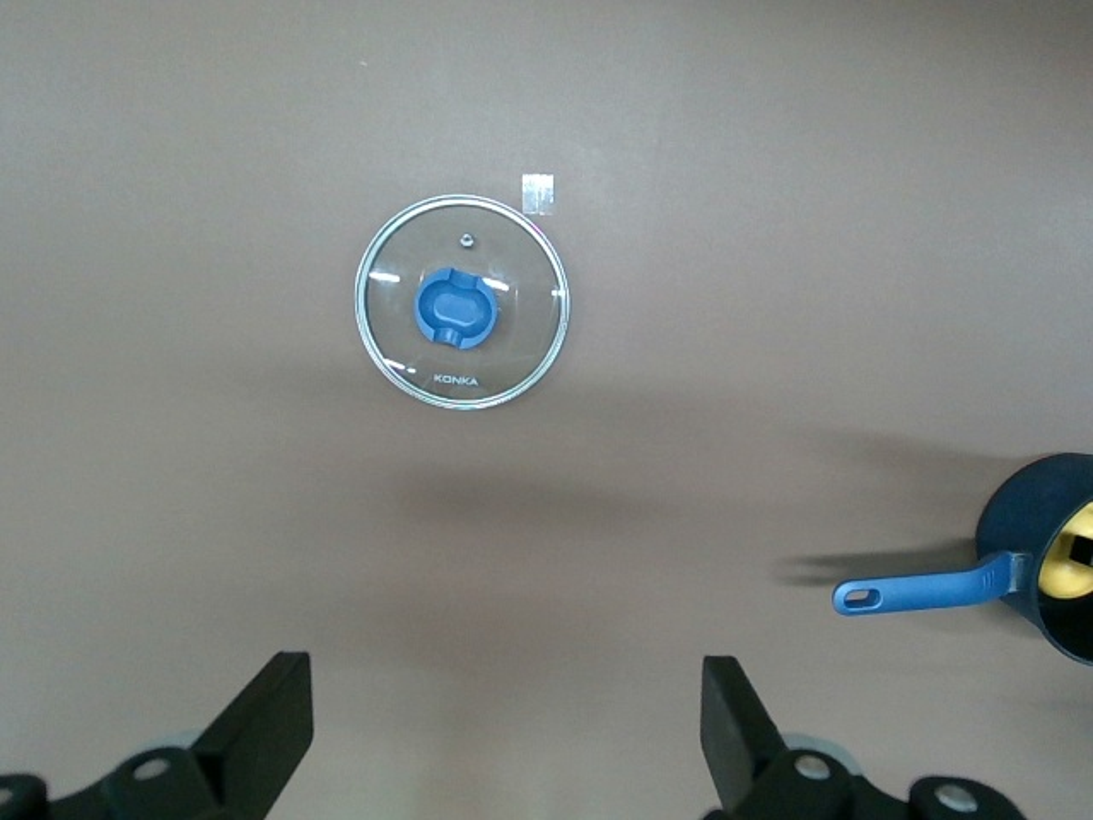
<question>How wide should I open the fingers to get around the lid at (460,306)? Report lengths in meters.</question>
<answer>0.170 meters.</answer>
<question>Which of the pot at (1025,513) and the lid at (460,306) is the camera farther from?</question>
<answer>The pot.</answer>
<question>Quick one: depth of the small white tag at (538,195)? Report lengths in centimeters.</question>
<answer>52.4 centimeters.</answer>
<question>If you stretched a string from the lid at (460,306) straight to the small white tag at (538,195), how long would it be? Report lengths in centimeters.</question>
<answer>11.8 centimeters.</answer>
